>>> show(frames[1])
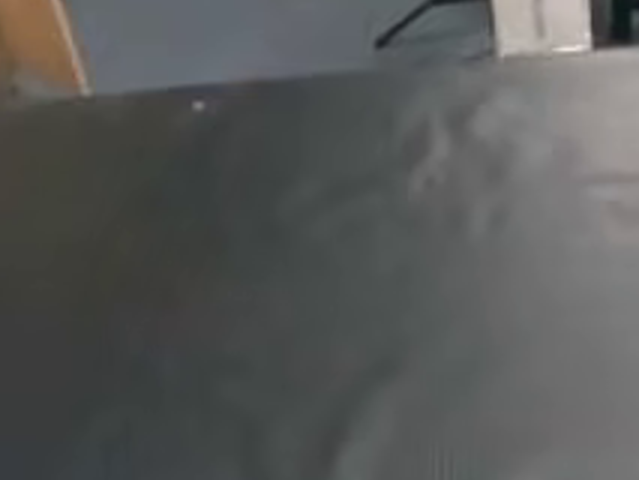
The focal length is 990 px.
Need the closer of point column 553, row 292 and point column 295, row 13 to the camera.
point column 553, row 292
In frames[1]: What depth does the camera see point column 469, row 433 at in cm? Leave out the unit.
32.2
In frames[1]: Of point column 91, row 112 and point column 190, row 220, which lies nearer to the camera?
point column 190, row 220
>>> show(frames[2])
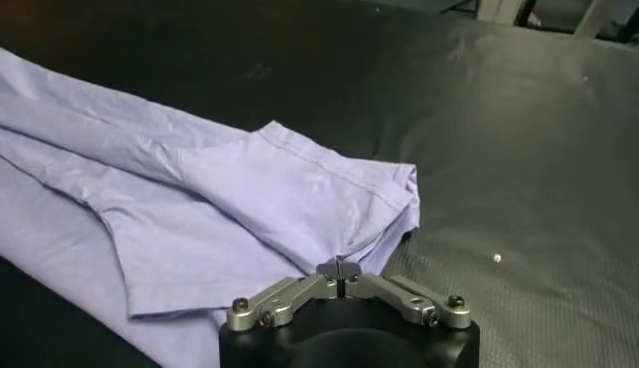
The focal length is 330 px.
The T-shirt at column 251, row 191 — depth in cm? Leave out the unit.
26.7
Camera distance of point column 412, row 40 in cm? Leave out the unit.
43.9
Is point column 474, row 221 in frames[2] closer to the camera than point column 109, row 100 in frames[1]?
yes
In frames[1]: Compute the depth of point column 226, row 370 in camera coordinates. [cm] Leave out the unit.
36.9
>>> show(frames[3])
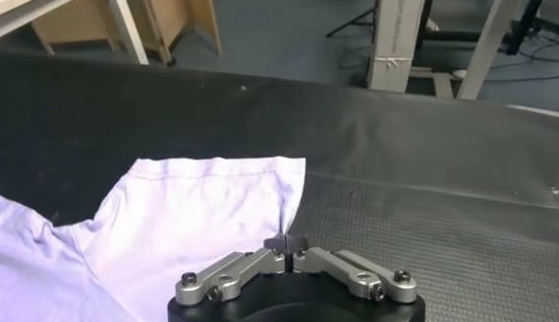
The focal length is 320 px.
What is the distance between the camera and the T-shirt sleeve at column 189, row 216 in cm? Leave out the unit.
24.7
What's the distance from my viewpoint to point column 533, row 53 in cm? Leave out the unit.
186.3
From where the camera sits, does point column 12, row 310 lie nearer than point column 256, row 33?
yes
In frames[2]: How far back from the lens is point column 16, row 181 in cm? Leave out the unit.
28.7
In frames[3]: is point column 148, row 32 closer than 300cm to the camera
yes
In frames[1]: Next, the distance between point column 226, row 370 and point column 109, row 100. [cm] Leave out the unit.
25.9
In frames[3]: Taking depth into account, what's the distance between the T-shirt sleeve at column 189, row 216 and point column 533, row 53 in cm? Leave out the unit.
230.0
